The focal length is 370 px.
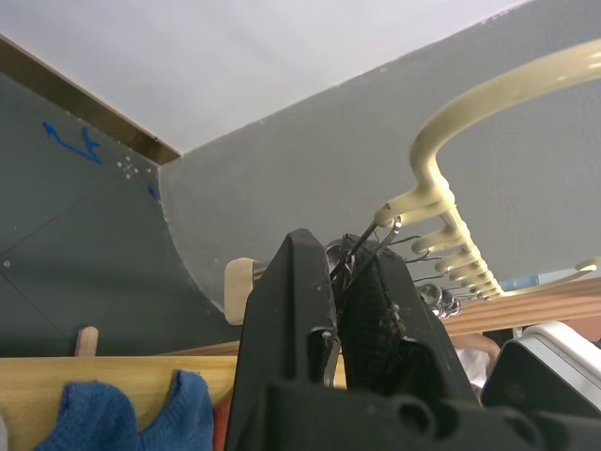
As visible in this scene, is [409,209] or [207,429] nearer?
[409,209]

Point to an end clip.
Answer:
(364, 240)

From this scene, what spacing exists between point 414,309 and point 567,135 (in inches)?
30.29

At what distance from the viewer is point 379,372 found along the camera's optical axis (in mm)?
65

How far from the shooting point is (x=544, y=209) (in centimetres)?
66.6

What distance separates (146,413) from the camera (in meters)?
0.25

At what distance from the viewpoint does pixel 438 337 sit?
6.4 centimetres

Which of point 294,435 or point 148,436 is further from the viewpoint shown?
point 148,436

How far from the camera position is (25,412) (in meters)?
0.20

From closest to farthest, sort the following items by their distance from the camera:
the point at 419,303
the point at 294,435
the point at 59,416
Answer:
the point at 294,435
the point at 419,303
the point at 59,416

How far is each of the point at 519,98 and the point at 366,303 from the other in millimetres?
54

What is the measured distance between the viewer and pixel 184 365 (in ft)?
0.95

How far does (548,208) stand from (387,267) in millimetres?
728

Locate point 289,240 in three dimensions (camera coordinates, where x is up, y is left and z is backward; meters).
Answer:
(-0.003, 0.002, -0.079)

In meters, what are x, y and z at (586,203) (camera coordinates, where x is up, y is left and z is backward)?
(0.039, -0.496, -0.634)

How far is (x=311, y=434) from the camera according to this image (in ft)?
0.15

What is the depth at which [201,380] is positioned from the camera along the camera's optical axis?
29.0 cm

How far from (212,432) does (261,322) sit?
0.26m
